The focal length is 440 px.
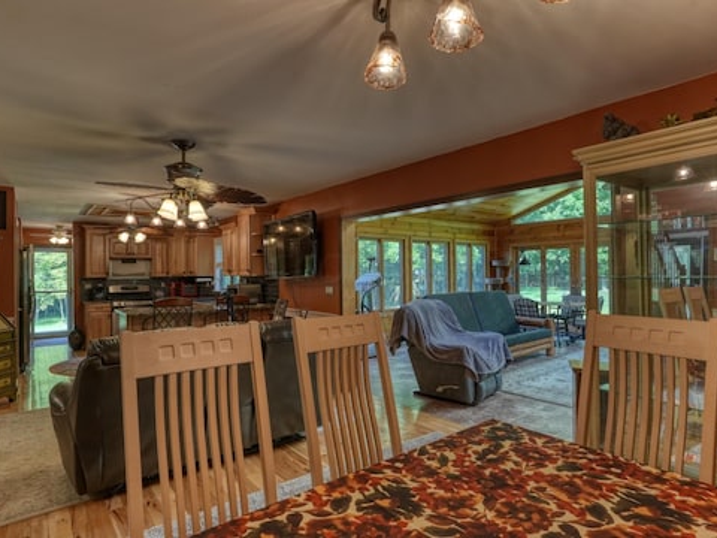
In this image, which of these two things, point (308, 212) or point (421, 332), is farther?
point (308, 212)

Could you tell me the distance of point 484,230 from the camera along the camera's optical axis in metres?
9.90

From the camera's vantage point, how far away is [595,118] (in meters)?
2.93

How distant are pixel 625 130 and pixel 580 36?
740mm

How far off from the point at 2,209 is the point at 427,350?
16.7ft

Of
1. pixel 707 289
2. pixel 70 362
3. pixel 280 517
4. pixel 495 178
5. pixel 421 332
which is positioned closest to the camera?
pixel 280 517

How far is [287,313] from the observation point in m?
6.32

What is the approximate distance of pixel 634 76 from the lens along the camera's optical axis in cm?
246

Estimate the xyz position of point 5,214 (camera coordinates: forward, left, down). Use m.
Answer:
(5.16, 4.07, -0.63)

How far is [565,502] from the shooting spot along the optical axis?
1.02 m

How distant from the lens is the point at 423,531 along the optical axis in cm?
92

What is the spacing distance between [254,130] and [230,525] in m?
2.90

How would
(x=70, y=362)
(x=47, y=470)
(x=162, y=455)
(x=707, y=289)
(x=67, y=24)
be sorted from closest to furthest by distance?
(x=162, y=455), (x=67, y=24), (x=707, y=289), (x=47, y=470), (x=70, y=362)

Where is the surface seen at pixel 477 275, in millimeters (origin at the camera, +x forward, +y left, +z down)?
(9853, -2669, 151)

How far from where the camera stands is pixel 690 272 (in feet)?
7.64

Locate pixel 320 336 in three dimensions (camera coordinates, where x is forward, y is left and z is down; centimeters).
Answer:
(148, 13, 23)

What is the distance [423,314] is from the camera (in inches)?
182

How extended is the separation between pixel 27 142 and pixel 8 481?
2.45 m

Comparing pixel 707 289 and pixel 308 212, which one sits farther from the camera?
pixel 308 212

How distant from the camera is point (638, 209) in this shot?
2493mm

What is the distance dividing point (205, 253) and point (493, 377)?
6467 millimetres

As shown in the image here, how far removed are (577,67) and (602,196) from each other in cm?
72

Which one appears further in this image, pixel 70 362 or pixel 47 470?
pixel 70 362
